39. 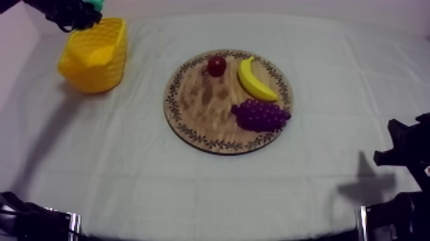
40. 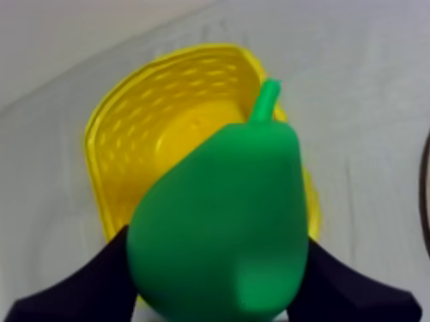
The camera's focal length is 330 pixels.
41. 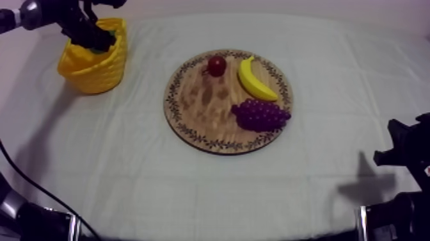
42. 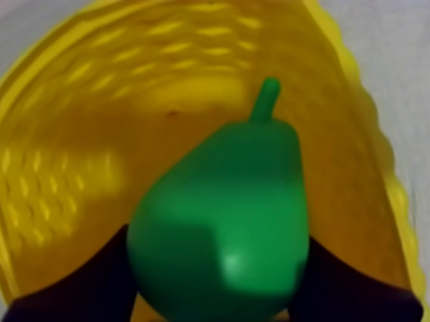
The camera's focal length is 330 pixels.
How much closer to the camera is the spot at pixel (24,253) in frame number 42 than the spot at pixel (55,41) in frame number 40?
26.8 centimeters
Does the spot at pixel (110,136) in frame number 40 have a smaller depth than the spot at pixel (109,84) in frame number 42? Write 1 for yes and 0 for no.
0
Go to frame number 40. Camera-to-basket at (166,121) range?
40.2 centimeters
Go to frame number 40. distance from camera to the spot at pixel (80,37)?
44.4 centimeters
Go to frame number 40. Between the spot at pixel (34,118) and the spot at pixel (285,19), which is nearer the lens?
the spot at pixel (285,19)
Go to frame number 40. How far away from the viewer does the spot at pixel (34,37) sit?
40.7 centimeters
